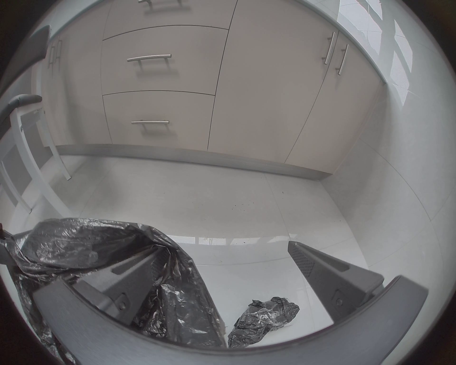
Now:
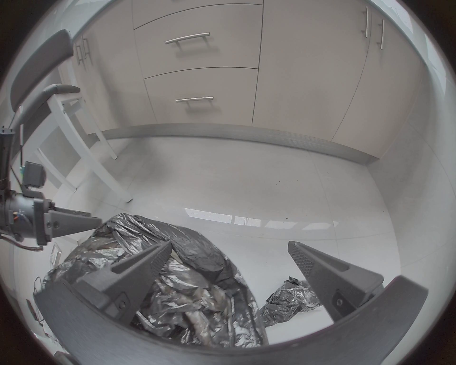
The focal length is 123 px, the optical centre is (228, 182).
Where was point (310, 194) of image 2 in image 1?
[266, 215]
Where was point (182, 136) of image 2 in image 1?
[138, 158]
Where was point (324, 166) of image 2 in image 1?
[278, 186]
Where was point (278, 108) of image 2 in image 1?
[232, 134]
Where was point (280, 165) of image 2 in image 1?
[235, 188]
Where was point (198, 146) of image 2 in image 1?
[153, 169]
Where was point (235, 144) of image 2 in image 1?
[191, 168]
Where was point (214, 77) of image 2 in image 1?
[171, 101]
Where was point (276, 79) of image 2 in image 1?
[232, 106]
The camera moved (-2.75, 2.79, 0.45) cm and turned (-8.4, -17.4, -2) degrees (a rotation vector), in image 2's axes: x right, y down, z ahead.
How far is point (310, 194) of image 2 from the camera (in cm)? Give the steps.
Match in image 1: (266, 215)
Lens distortion: too large to triangulate
Estimated depth: about 40.7 cm
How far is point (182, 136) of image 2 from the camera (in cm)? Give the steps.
Match in image 1: (138, 158)
Lens distortion: too large to triangulate
Estimated depth: about 63.6 cm
